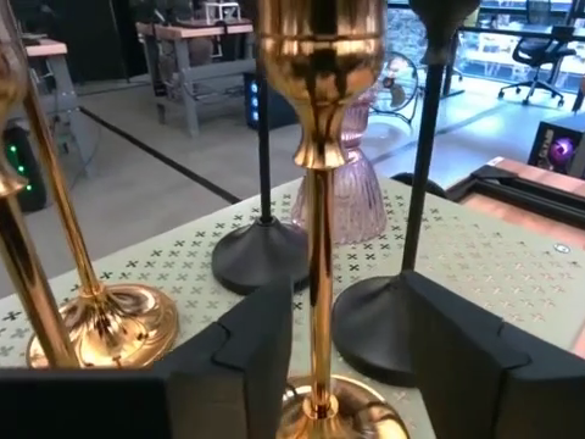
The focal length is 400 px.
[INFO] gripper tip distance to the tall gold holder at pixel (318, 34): 6.6 centimetres
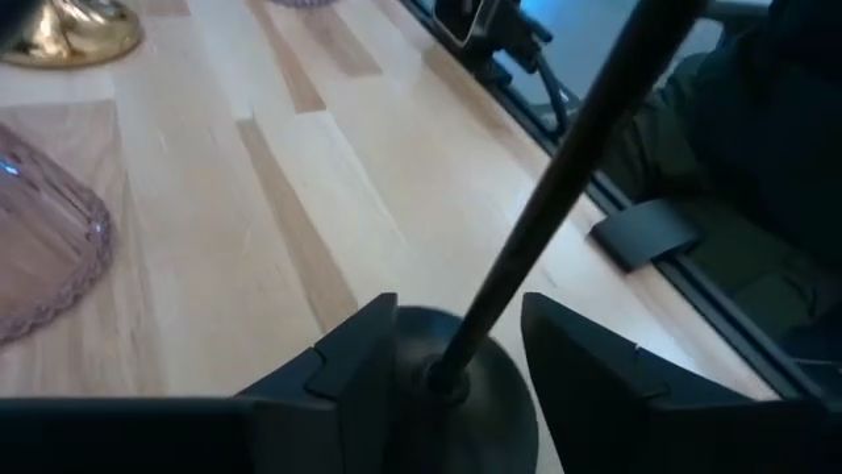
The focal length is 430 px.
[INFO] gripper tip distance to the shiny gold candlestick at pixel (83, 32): 22.6 centimetres
